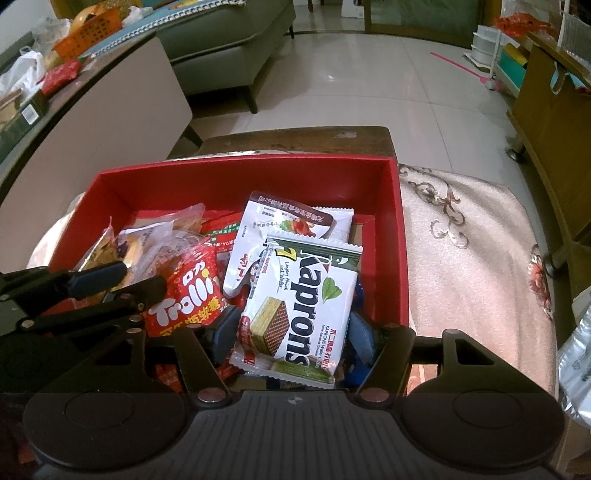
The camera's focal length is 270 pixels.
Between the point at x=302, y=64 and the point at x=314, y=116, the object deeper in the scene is the point at x=302, y=64.
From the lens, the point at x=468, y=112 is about 71.3 centimeters away.
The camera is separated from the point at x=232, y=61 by 60.7 centimeters.
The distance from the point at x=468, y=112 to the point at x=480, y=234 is 79.6 centimeters.
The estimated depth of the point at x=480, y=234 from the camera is 21.1 centimeters.
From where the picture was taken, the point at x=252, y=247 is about 19.2 centimeters away.
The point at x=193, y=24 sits 48.6 centimeters from the camera.
